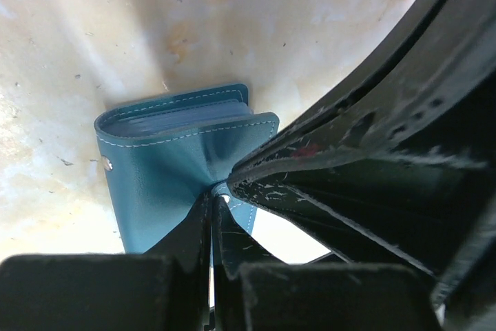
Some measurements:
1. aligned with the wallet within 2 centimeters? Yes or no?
No
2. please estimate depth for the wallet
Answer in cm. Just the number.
11.8
